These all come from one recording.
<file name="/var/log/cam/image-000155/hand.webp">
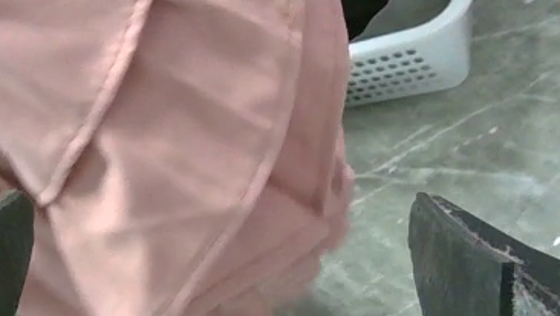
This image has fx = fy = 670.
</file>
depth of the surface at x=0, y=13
191 millimetres
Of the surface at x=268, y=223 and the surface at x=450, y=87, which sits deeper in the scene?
the surface at x=450, y=87
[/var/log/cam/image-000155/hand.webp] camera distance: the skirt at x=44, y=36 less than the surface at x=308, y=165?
yep
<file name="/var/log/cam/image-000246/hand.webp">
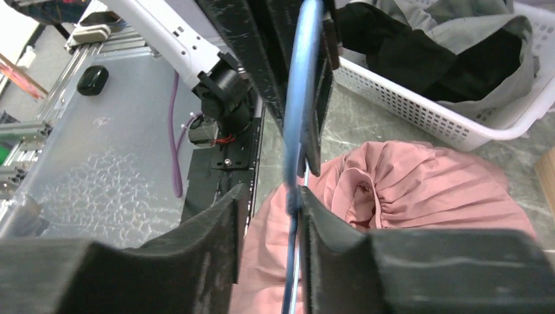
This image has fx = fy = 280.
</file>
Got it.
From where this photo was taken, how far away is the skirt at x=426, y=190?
334 millimetres
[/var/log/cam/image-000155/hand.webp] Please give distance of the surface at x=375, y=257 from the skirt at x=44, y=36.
355 millimetres
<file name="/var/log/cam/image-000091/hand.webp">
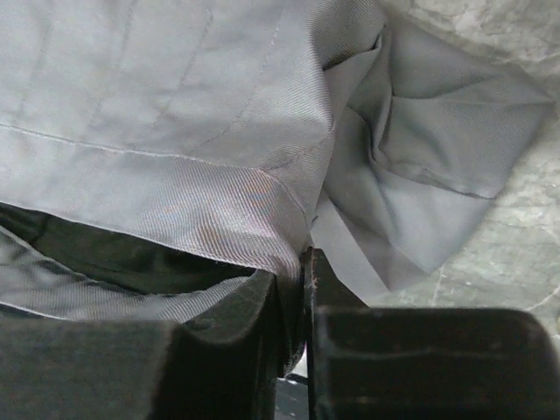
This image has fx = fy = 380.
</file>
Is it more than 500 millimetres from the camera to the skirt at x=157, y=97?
nope
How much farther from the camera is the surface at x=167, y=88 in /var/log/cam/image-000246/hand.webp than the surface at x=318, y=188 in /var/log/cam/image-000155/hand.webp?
426 millimetres
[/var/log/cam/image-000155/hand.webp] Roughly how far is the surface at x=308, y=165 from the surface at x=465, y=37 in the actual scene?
314 millimetres
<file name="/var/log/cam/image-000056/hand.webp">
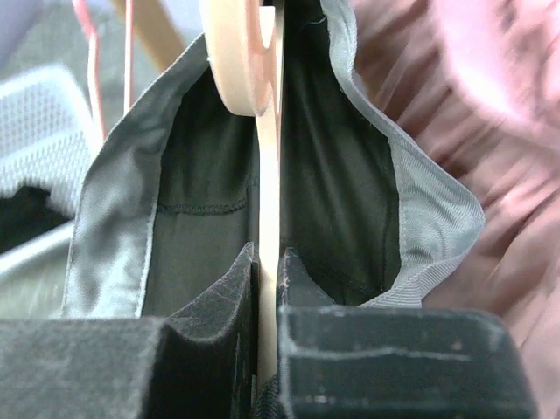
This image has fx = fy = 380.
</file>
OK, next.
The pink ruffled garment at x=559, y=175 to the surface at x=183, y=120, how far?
186 millimetres
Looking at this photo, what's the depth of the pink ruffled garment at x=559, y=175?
163 millimetres
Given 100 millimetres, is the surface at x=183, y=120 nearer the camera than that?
nope
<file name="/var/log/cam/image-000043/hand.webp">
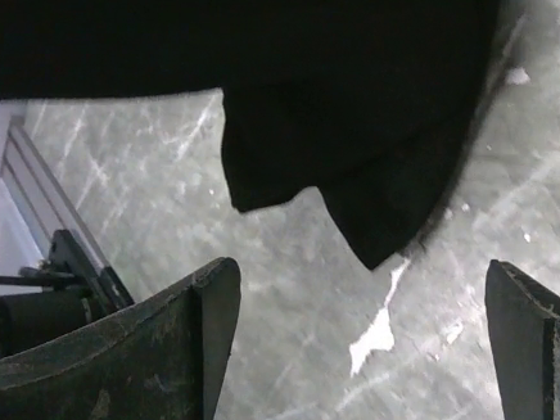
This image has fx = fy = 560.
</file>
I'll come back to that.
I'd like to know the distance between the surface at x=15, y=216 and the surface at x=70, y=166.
145 millimetres
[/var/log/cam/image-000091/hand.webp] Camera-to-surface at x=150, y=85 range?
200 millimetres
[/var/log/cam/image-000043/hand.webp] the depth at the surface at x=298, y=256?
290 millimetres
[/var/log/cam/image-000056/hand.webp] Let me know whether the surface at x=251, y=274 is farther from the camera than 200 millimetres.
nope
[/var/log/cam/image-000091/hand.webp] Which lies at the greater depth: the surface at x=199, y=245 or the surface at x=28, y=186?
the surface at x=28, y=186
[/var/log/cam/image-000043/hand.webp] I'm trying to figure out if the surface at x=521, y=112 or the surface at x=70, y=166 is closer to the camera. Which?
the surface at x=521, y=112
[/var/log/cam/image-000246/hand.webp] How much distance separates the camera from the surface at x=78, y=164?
583 millimetres
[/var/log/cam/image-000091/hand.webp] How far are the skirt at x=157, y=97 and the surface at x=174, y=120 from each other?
19 millimetres
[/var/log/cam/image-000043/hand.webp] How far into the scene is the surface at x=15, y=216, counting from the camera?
645 millimetres
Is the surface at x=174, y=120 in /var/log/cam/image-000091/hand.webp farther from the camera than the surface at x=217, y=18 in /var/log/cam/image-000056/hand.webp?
yep
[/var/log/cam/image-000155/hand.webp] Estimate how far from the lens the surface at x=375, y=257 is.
499 millimetres
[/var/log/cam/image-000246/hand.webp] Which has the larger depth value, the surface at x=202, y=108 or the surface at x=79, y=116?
the surface at x=79, y=116
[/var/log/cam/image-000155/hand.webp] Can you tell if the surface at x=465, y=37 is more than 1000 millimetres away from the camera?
nope
